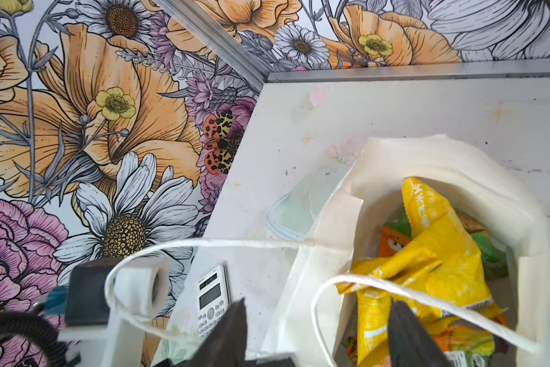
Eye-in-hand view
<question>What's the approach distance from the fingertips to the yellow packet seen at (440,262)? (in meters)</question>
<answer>0.086 m</answer>
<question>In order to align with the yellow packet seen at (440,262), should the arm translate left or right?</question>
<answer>right</answer>
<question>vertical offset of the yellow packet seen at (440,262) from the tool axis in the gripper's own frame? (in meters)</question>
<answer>down: 0.068 m</answer>
